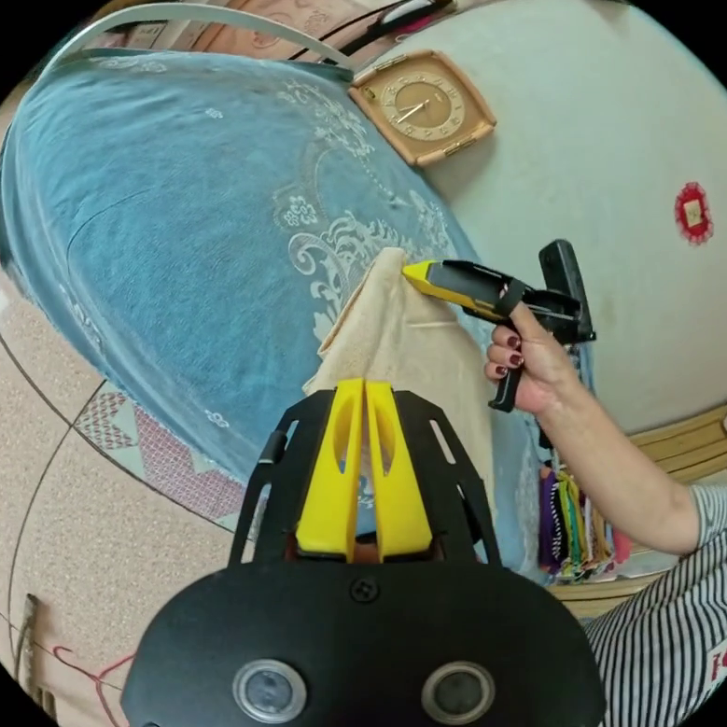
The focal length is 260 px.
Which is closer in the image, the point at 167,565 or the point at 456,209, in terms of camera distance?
the point at 167,565

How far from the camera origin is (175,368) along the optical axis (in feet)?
0.674

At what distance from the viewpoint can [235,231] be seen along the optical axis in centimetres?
25.1

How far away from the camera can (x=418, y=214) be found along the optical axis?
763 mm

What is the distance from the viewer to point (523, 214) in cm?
102.9

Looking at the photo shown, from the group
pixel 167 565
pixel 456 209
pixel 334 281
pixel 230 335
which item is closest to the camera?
pixel 230 335

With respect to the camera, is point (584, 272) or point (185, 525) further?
point (584, 272)

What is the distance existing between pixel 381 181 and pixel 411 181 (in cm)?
31.4

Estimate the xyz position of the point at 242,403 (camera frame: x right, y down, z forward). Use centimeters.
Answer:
(-11.9, 3.7, 23.9)

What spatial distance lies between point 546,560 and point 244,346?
1.458 meters

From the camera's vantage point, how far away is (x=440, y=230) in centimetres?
88.7

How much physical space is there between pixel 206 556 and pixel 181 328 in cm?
91.2

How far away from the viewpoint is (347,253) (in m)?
0.400

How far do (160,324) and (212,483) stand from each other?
79.7 centimetres

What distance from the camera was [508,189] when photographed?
985 millimetres

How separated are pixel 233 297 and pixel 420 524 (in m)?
0.249

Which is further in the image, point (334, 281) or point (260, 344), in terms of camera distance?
point (334, 281)

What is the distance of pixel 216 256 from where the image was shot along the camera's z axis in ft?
0.751

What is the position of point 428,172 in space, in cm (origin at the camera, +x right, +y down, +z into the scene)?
(30.8, -92.9, 106.7)

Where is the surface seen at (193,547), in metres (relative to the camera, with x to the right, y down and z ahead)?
(-0.586, 0.604, 0.632)

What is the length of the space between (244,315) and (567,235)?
1477mm

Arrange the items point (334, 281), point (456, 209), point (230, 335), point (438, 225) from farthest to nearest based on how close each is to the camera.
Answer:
point (456, 209)
point (438, 225)
point (334, 281)
point (230, 335)

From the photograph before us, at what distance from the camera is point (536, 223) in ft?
3.376
